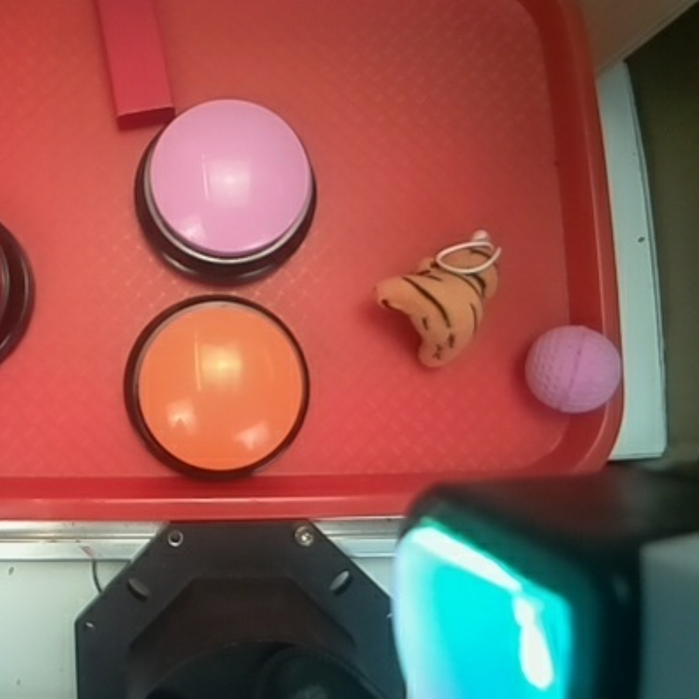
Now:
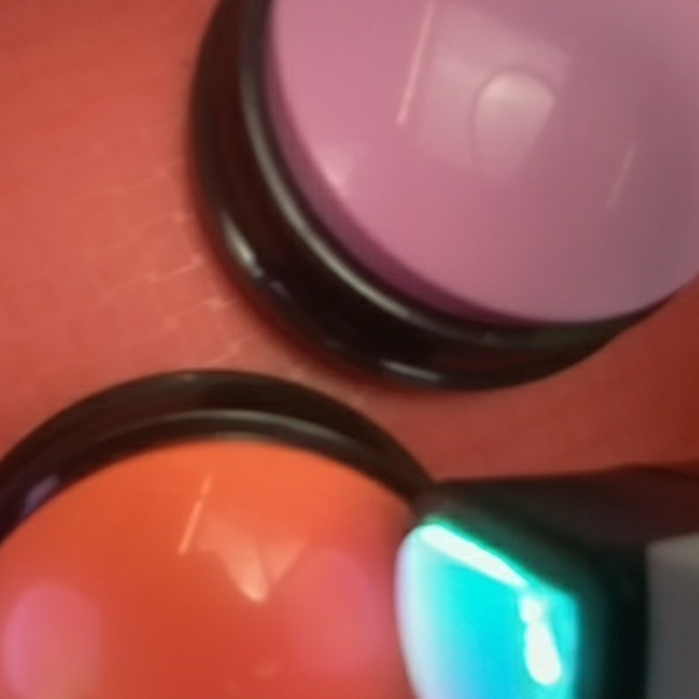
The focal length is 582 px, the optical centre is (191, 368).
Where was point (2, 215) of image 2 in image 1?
[88, 277]
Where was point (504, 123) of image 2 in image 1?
[236, 190]
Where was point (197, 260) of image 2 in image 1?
[162, 270]
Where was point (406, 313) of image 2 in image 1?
[232, 261]
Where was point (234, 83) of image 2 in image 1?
[154, 206]
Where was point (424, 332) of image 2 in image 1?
[242, 259]
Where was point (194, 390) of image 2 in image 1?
[180, 306]
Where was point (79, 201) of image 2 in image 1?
[114, 261]
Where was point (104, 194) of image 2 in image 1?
[121, 255]
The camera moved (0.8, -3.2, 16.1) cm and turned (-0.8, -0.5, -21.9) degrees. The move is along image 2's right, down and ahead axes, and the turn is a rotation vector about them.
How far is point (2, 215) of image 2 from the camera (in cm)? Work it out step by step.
Same point in image 1: (88, 277)
Lens distortion: small
Corrected for the turn = (88, 277) rotated by (0.8, 0.5, 21.9) degrees = (136, 238)
Disparity in x = 136 − 2 = 134 px
Pixels from centre = 136 − 191 = -55 px
Depth = (focal length × move right − pixels from centre × move ahead) ÷ disparity = (582 × 0.8 − (-55) × 16.1) ÷ 134 = (465.6 − (-885.5)) ÷ 134 = 1351.1 ÷ 134 = 10.1 cm
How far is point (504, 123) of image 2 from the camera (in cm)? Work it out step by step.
Same point in image 1: (236, 190)
Lens distortion: too large to triangulate
Estimated depth ≈ 6.8 cm
